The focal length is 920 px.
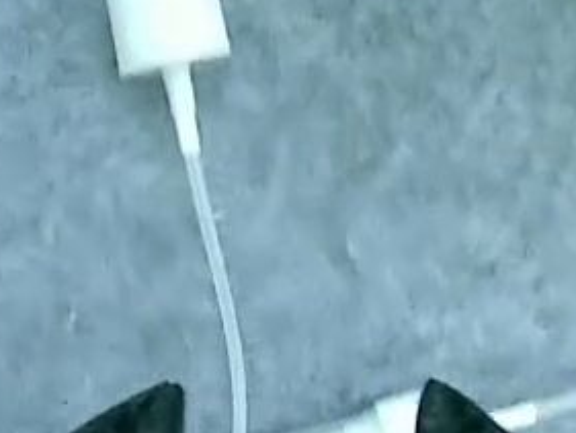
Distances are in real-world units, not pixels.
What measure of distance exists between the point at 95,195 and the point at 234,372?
0.167ft

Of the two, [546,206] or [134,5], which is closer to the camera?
[134,5]

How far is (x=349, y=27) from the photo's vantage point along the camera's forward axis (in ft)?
0.658

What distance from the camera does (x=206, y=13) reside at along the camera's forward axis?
184mm

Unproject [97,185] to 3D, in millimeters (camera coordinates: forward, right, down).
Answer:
(202, -42, -7)

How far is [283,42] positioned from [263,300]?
0.188ft

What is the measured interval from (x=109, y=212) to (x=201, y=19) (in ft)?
0.157

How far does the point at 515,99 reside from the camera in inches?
8.06

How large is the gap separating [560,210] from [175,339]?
91mm

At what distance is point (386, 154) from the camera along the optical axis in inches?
8.06

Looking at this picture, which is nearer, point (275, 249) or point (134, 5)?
point (134, 5)

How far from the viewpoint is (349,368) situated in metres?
0.211

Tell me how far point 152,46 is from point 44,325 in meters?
0.068

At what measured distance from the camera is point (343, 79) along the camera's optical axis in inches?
7.95

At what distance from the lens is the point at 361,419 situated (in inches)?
8.09

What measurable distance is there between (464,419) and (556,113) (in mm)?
103

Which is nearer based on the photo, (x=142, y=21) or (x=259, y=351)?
(x=142, y=21)

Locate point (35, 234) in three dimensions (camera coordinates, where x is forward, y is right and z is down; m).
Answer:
(0.202, -0.056, 0.004)

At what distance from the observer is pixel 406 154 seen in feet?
0.673

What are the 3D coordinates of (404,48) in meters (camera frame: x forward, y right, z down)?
(0.202, 0.025, -0.036)

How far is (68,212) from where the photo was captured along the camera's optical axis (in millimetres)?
202
